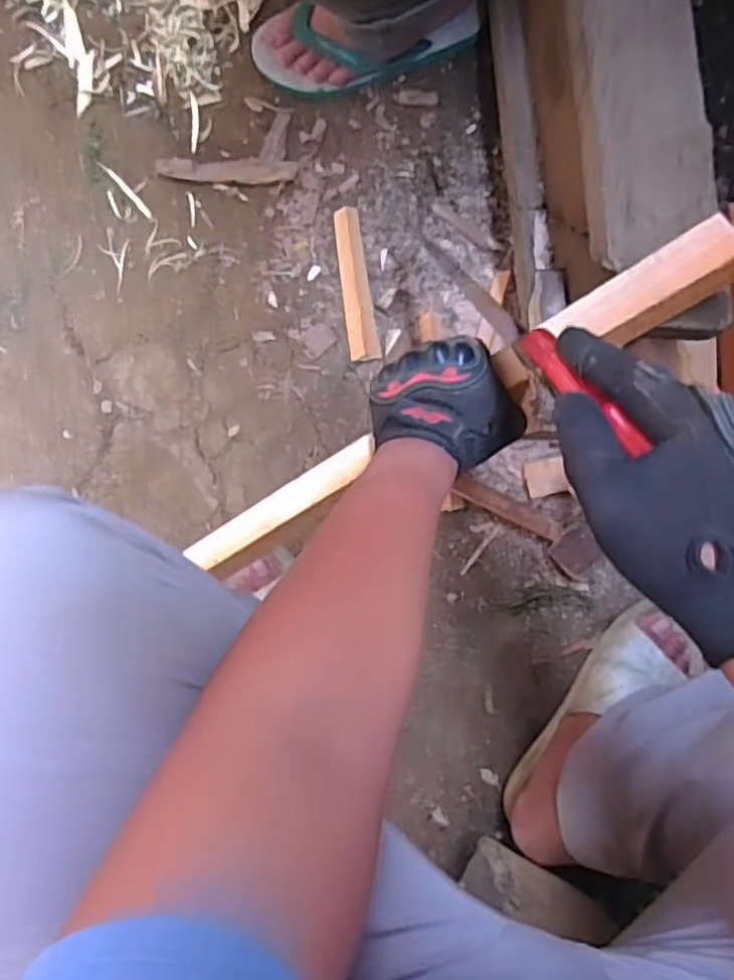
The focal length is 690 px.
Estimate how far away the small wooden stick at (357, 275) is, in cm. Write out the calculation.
Edge pixels: (341, 208), (367, 362)
True span ≈ 18.0 cm
Apparent span = √((367 - 341)² + (362 - 208)²) = 156 px
Distance = focal length · true span / apparent span = 690 · 18.0 / 156 = 79.6 cm
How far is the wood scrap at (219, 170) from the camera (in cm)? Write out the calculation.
Edge pixels: (155, 171), (299, 171)
True span ≈ 17.0 cm
Apparent span = 299 - 155 = 144 px
Distance = focal length · true span / apparent span = 690 · 17.0 / 144 = 81.5 cm
